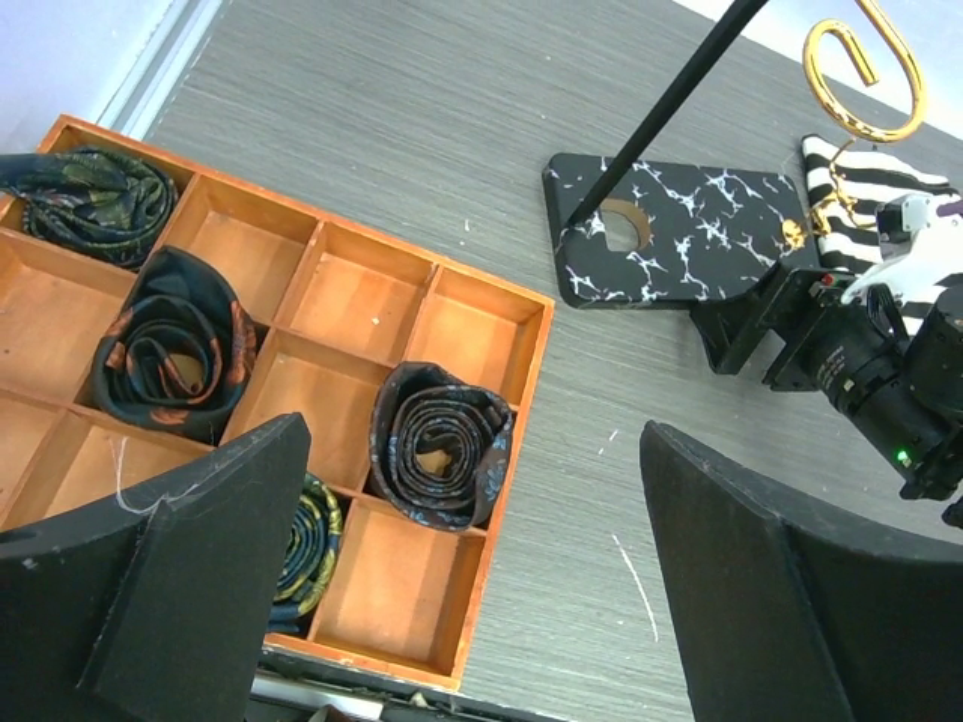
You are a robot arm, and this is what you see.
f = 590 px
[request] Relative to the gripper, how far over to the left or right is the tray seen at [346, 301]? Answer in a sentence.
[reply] The lateral offset of the tray seen at [346, 301] from the gripper fingertips is 9.7 cm left.
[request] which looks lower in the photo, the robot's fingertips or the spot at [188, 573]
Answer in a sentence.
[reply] The spot at [188, 573] is lower in the photo.
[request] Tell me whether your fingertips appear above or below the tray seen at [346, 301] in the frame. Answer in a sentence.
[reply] In the frame, the fingertips are below the tray seen at [346, 301].
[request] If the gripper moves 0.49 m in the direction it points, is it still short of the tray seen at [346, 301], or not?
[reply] No
